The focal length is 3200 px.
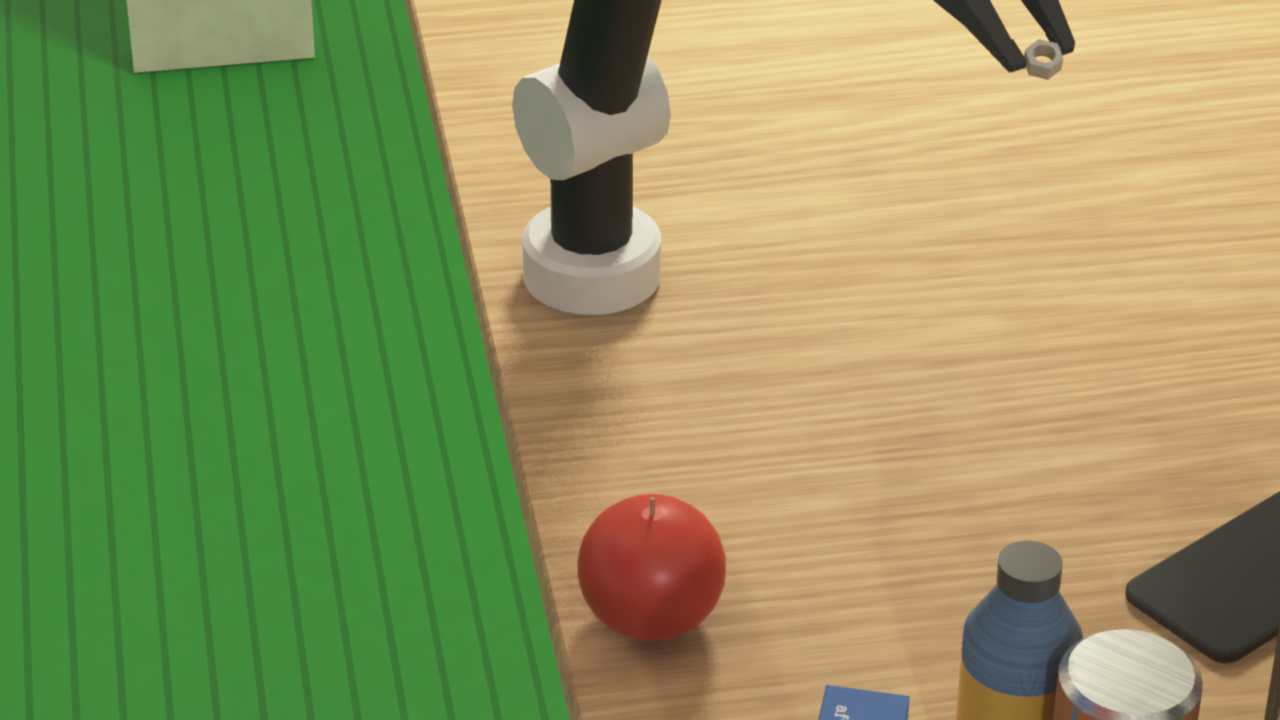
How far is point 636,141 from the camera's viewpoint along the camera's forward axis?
1.855 metres

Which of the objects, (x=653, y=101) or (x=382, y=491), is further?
(x=382, y=491)

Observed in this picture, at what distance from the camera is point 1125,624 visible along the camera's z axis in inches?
66.21

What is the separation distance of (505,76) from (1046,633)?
0.758 metres

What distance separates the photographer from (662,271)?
194.2 cm

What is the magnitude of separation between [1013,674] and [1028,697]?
0.016 metres

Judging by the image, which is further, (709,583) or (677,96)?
(677,96)

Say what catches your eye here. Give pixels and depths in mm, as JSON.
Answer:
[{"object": "nut", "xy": [1043, 67], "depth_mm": 1490}]

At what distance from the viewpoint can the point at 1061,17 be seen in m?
1.506

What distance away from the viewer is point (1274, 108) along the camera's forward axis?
209.8 cm

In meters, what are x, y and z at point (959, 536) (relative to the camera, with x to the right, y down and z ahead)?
(0.174, 0.096, 1.740)

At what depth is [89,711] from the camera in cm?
267.8

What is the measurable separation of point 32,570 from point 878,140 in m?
1.079

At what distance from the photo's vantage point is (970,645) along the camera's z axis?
1512 millimetres

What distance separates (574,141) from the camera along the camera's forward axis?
1824mm

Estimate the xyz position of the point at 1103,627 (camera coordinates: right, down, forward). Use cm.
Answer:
(24.4, 14.1, 168.0)

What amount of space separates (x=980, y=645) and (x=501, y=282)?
0.523m

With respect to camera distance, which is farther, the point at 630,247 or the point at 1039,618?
the point at 630,247
